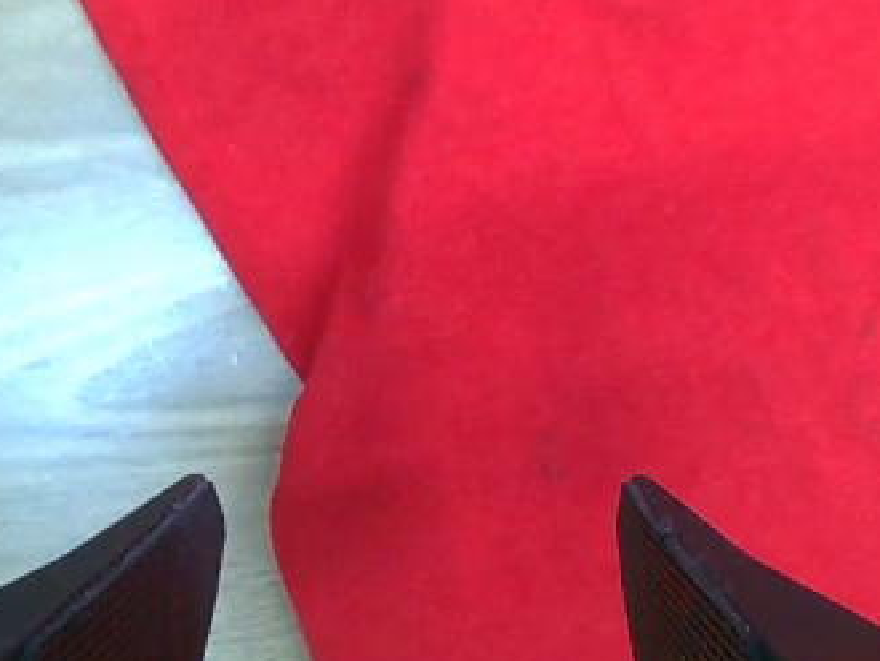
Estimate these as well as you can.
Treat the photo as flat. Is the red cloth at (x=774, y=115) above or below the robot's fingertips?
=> above
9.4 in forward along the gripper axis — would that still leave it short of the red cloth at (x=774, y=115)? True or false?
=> false
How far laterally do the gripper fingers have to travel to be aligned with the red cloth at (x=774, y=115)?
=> right: 2.9 in
